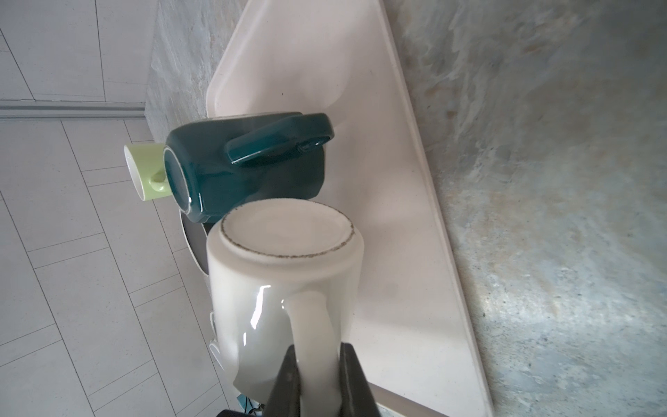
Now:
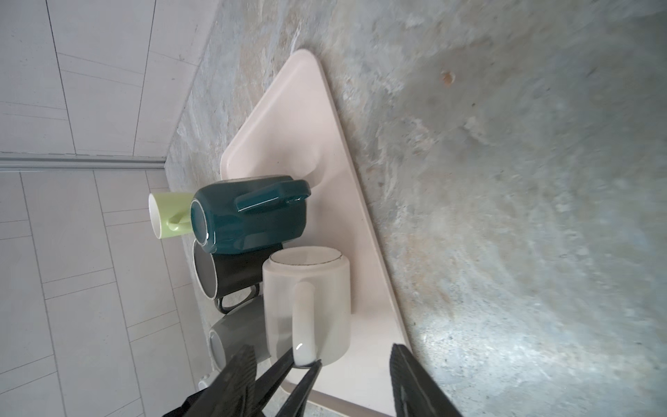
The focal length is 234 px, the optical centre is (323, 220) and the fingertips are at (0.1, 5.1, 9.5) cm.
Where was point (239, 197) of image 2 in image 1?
[230, 141]
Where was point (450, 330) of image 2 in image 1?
[545, 330]
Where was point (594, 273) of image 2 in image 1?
out of view
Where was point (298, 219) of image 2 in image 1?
[315, 174]
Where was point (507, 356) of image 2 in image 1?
[650, 376]
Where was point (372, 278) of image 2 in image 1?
[423, 252]
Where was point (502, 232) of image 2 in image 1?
out of view
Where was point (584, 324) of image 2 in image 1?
out of view
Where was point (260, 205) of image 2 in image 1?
[261, 153]
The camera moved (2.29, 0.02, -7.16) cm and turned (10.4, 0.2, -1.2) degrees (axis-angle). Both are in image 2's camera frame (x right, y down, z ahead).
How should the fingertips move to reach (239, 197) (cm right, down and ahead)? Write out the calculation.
Match in image 1: (230, 141)
Lens distortion: small, but non-square pixels can throw off triangulation
Estimated depth ≈ 23.8 cm
Right of the camera = (x - centre x) × depth / focal length = (239 - 323) × 23.8 / 234 = -8.5 cm
Down from the camera = (y - centre y) × depth / focal length = (197 - 220) × 23.8 / 234 = -2.3 cm
Offset = (right, down, depth) - fingertips = (-8.5, -2.3, 23.8) - (0.1, 5.1, 9.5) = (-8.6, -7.4, 14.3) cm
Between the fingers? no
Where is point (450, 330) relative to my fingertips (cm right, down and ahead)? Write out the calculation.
Match in image 1: (545, 330)
Lens distortion: small
Without the rotation = (545, 330) rotated by (-10.4, -0.2, 1.2) degrees = (566, 392)
Shift in x = 566 - 450 = 116 px
Pixels from centre = 566 - 323 = 243 px
Depth = (focal length × move right - pixels from centre × move ahead) / shift = (234 × 2.29 - 243 × (-7.16)) / 116 = (535.86 - (-1739.88)) / 116 = 2275.74 / 116 = 19.6 cm
Right of the camera ≈ 10.6 cm
Down from the camera ≈ 8.6 cm
Offset = (right, down, depth) - fingertips = (10.6, 8.6, 19.6) - (0.1, 5.1, 9.5) = (10.5, 3.5, 10.1) cm
Between the fingers? no
